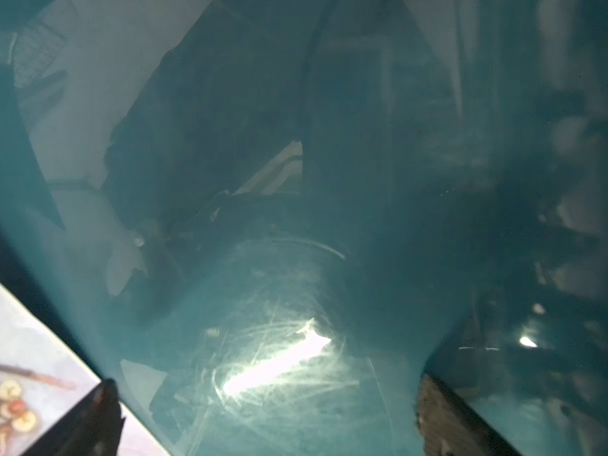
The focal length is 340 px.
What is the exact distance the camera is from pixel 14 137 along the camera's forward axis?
3.44 inches

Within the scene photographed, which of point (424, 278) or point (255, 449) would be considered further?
point (255, 449)

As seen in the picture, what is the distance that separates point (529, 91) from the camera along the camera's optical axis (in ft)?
0.248

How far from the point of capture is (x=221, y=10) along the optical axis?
3.02 inches

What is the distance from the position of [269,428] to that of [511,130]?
0.106 metres

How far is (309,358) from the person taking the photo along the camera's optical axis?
0.342 feet

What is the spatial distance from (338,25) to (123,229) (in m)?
0.078

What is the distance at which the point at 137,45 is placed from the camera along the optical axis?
0.080 metres

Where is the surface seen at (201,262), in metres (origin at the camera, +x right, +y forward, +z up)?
(-0.030, 0.097, -0.009)

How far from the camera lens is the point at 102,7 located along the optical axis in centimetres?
7.8

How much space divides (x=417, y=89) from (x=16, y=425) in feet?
0.470

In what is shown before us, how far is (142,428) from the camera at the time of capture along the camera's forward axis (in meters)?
0.116

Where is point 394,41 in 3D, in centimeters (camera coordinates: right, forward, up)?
(2.0, 7.5, 3.9)

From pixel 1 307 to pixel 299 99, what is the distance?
0.105m

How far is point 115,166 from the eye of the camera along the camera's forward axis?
0.089 metres

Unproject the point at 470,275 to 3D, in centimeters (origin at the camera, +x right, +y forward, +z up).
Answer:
(4.2, 9.1, -1.1)

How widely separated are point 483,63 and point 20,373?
147 millimetres

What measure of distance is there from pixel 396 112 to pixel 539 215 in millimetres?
40

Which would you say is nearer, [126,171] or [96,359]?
[126,171]

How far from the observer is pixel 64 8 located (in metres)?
0.077
